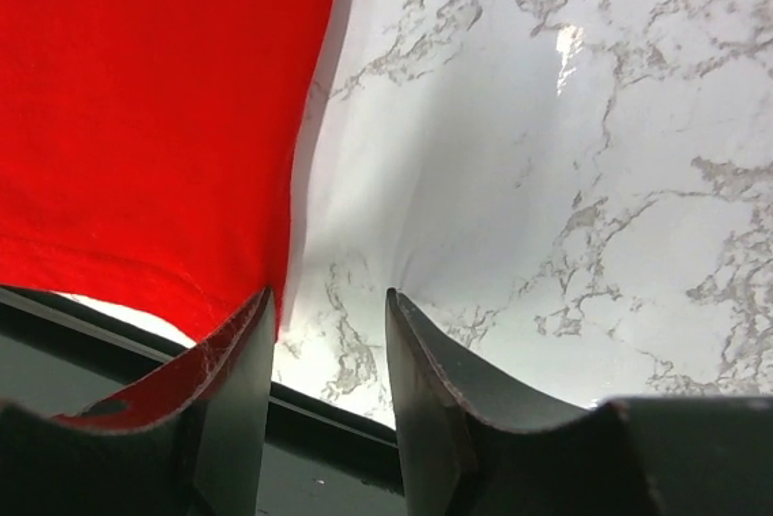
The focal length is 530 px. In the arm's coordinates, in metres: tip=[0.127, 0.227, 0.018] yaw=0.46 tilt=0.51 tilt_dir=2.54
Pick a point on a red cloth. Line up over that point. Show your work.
Red cloth: at (109, 59)
Where the gripper would land: (337, 286)
Error right in the image ~ -0.062 m
Error up in the image ~ 0.064 m
Image right, in the arm's axes = (cos(yaw), sin(yaw)) = (cos(0.46), sin(0.46)) = (0.896, 0.444)
Image up, in the arm's axes = (-sin(yaw), cos(yaw)) = (-0.444, 0.896)
Move = error right * image right + error up * image up = -0.062 * (0.896, 0.444) + 0.064 * (-0.444, 0.896) = (-0.084, 0.030) m
Goal = tip + move = (0.127, 0.227) + (-0.084, 0.030) = (0.043, 0.257) m
Distance to move = sqrt((-0.084)**2 + 0.030**2) = 0.089 m
Lined up already (within 0.02 m)? 0.089 >= 0.02, so no
